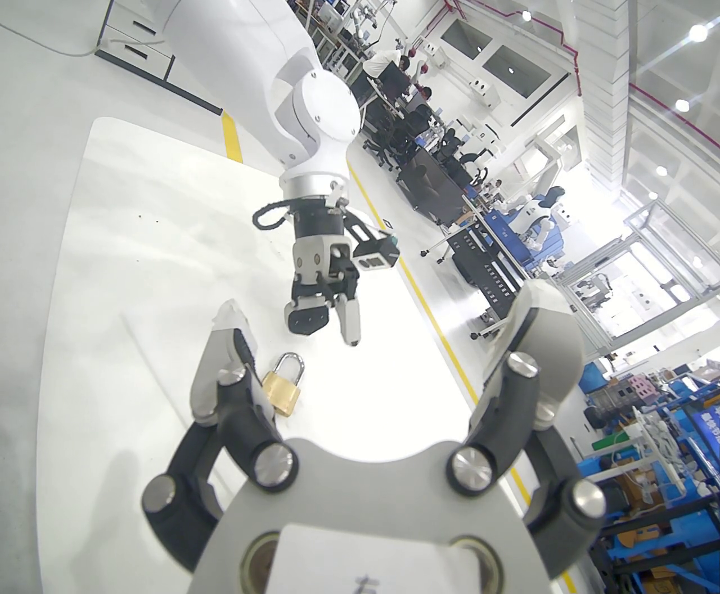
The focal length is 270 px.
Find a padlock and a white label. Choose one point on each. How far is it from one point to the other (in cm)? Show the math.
Padlock: at (281, 390), depth ≈ 30.4 cm
White label: at (313, 559), depth ≈ 4.3 cm
Gap across the image ≈ 10.8 cm
Depth gap = 30.4 − 4.3 = 26.1 cm
Straight-line distance = √(gap across the image² + depth gap²) = √(10.8² + 26.1²) = 28.2 cm
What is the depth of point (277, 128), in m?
0.263
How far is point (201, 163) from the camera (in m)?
0.452
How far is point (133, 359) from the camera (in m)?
0.237
